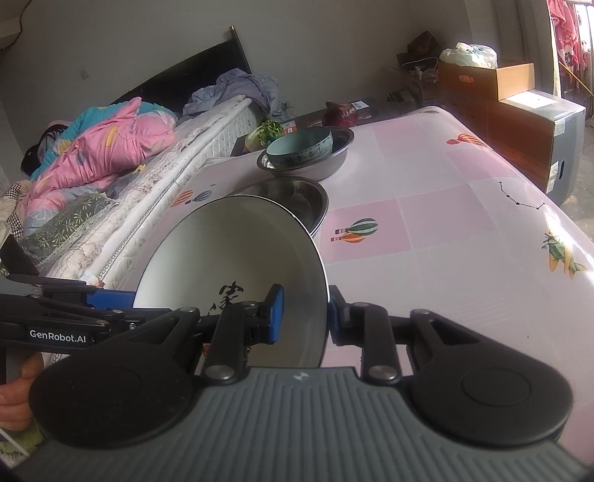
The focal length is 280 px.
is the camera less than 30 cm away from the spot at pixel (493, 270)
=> yep
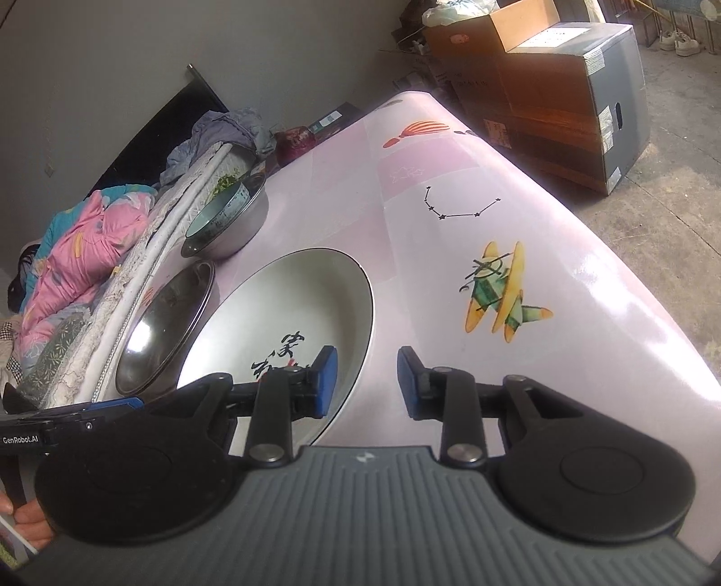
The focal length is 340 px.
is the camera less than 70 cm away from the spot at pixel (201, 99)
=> nope
